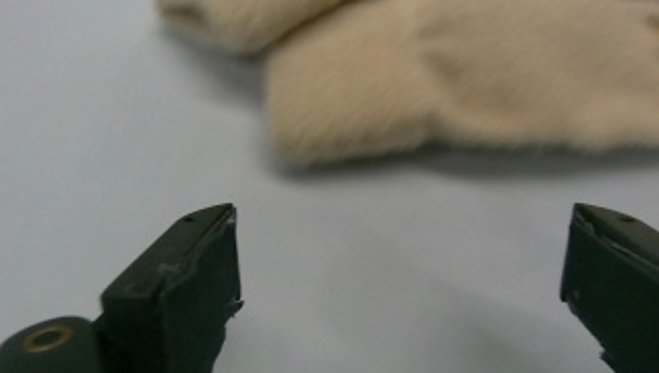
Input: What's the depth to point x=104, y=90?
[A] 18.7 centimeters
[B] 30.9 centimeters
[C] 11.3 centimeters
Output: A
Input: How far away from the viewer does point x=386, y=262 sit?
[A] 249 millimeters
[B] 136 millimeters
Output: B
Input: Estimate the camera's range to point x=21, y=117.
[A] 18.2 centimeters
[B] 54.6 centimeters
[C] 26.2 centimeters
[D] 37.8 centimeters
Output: A
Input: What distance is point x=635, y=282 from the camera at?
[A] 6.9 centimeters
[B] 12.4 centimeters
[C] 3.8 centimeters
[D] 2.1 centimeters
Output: A
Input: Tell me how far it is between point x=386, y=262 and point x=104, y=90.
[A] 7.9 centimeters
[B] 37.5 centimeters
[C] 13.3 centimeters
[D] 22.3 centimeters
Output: C
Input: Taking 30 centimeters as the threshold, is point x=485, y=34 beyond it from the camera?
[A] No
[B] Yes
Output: A
